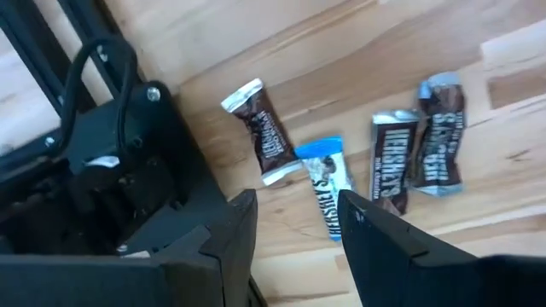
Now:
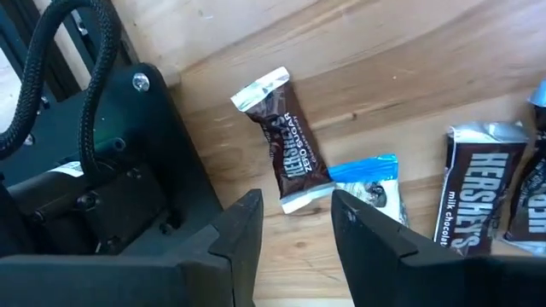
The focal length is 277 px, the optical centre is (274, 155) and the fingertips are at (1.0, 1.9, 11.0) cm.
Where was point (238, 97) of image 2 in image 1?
[226, 102]
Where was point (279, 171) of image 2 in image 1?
[259, 154]
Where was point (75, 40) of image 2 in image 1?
[98, 65]
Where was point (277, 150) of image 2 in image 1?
[257, 138]
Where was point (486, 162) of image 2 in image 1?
[395, 135]
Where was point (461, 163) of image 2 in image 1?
[380, 137]
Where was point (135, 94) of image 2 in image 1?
[148, 103]
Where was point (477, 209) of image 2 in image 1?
[395, 168]
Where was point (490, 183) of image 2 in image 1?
[400, 150]
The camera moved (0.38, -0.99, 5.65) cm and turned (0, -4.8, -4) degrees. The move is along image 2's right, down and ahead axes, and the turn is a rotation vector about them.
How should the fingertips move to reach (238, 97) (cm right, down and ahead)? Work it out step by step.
Same point in image 1: (226, 102)
Lens distortion: small
With the camera's turn undone = (226, 102) rotated by (0, 4.8, 4) degrees = (253, 100)
Shift in x = 253 - 238 = 15 px
Pixels from centre = 253 - 274 = -21 px
Depth = (focal length * move right - pixels from centre * move ahead) / shift = (277 * 0.38 - (-21) * 5.65) / 15 = (105.26 - (-118.65)) / 15 = 223.91 / 15 = 14.9 cm
Right of the camera = (x - centre x) * depth / focal length = (238 - 274) * 14.9 / 277 = -1.9 cm
Down from the camera = (y - centre y) * depth / focal length = (97 - 155) * 14.9 / 277 = -3.1 cm
From the fingertips = (right, down, depth) - fingertips = (-1.9, -3.1, 14.9) - (1.0, 1.9, 11.0) = (-2.9, -5.0, 3.9) cm
Between the fingers? no
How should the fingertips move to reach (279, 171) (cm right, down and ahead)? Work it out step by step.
Same point in image 1: (259, 154)
Lens distortion: small
With the camera's turn undone = (259, 154) rotated by (0, 4.8, 4) degrees = (282, 154)
Shift in y = 154 - 171 = -17 px
Pixels from centre = 154 - 155 = -1 px
Depth = (focal length * move down - pixels from centre * move ahead) / shift = (277 * (-0.99) - (-1) * 5.65) / (-17) = (-274.23 - (-5.65)) / (-17) = -268.58 / (-17) = 15.8 cm
Right of the camera = (x - centre x) * depth / focal length = (279 - 274) * 15.8 / 277 = 0.3 cm
Down from the camera = (y - centre y) * depth / focal length = (171 - 155) * 15.8 / 277 = 0.9 cm
From the fingertips = (right, down, depth) - fingertips = (0.3, 0.9, 15.8) - (1.0, 1.9, 11.0) = (-0.7, -1.0, 4.8) cm
Between the fingers? no
